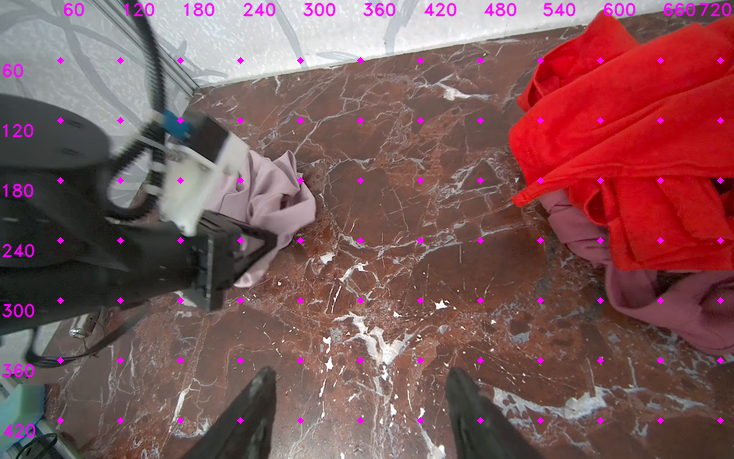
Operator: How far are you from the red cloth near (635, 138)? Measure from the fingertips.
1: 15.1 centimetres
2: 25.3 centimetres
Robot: 2
